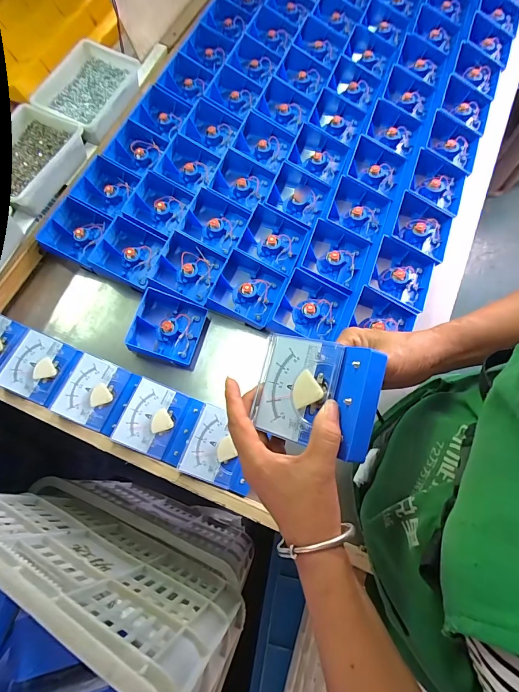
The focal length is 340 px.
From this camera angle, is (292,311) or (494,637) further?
(292,311)

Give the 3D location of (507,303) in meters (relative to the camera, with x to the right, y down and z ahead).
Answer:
(0.231, -0.039, 0.320)

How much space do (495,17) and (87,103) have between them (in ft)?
2.61

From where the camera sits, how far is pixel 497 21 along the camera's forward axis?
2.197ft

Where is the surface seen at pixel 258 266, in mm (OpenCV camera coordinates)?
(-1, -125, 536)

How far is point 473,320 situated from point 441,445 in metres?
0.12

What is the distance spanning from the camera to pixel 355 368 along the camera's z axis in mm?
276

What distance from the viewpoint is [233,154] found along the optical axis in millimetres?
584

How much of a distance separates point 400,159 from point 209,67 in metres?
0.42

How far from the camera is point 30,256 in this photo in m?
0.56

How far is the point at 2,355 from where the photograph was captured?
1.624 ft

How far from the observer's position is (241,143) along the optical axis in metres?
0.61

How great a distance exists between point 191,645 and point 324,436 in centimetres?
29.3

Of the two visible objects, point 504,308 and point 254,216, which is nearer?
point 504,308

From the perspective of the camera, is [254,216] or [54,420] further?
[254,216]

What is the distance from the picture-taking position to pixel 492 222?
1487 millimetres

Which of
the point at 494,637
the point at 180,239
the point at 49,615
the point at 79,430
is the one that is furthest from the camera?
the point at 180,239

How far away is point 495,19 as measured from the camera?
2.193 feet

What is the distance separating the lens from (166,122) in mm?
629

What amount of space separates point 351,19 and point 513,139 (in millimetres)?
952

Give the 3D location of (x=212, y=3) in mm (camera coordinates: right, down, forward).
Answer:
(-94, -689, 688)

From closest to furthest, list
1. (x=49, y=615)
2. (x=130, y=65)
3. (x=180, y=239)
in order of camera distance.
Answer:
(x=49, y=615) → (x=180, y=239) → (x=130, y=65)

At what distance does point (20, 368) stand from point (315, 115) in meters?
0.63
